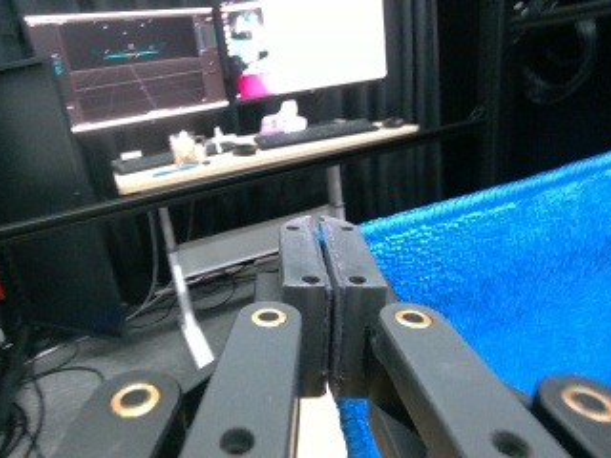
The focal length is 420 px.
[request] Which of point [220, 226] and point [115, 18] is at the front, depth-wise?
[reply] point [115, 18]
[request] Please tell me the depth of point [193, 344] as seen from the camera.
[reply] approx. 1.57 metres
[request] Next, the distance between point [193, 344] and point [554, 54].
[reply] approx. 1.55 metres
